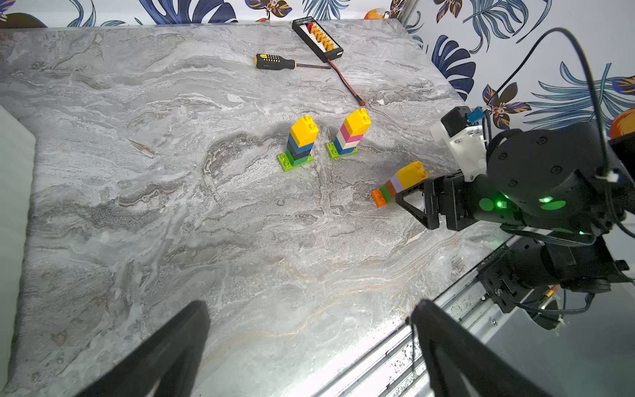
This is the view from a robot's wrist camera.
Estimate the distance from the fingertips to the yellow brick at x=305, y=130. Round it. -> 29 cm
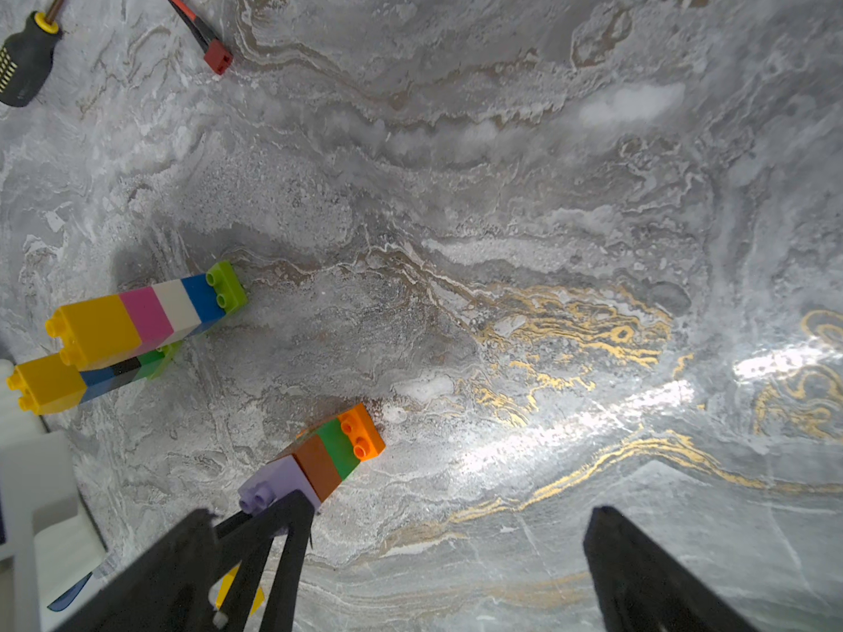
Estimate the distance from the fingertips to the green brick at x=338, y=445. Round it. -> 14 cm
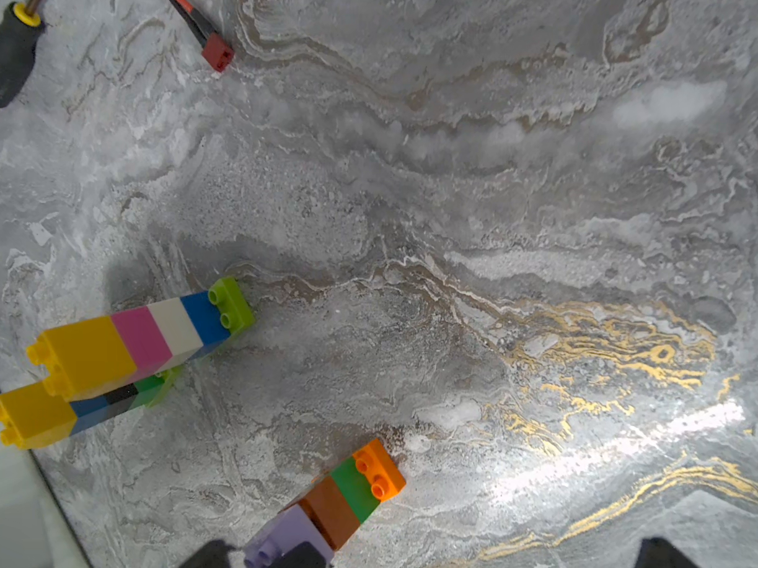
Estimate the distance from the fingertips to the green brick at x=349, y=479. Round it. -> 15 cm
